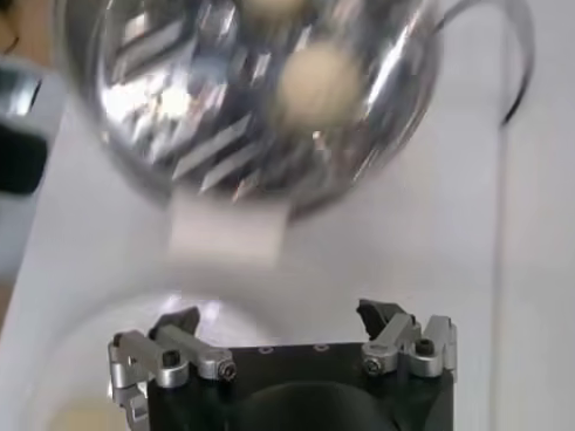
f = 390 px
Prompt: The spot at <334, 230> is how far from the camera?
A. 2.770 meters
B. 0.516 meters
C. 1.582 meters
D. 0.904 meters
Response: B

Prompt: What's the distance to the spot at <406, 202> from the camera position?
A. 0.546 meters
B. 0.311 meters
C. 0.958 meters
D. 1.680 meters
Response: A

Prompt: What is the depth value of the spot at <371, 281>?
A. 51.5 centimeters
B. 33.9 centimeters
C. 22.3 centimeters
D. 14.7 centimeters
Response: A

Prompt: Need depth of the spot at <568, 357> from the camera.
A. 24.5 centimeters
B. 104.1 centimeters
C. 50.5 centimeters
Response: C

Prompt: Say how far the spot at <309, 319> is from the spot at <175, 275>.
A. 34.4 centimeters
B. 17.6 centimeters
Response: B

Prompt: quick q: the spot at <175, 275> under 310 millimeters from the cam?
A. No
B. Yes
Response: A

